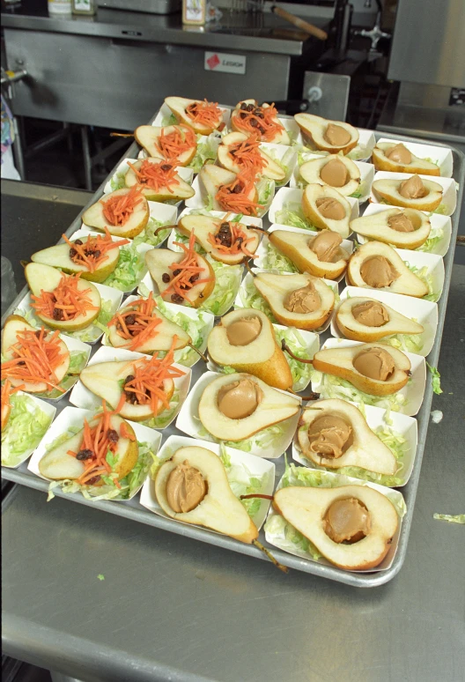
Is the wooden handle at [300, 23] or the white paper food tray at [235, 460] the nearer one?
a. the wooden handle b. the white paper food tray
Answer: b
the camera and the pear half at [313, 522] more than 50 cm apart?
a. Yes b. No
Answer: a
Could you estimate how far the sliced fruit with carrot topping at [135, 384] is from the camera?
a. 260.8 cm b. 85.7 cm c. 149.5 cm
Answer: b
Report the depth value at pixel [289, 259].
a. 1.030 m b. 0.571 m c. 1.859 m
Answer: a
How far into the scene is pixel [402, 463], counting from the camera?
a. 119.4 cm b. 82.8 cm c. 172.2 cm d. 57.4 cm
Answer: b
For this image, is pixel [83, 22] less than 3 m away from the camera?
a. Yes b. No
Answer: a
